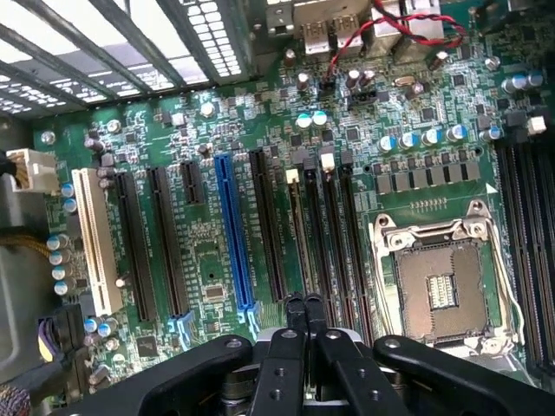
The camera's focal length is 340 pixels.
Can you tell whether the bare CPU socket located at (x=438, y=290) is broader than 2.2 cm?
Yes.
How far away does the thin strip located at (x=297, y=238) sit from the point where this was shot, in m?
0.203 m from the camera.
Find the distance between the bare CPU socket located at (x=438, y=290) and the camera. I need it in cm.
Roughly 20.3 cm from the viewpoint.
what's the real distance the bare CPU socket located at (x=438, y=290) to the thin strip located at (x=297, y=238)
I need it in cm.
Estimated: 9.0 cm.
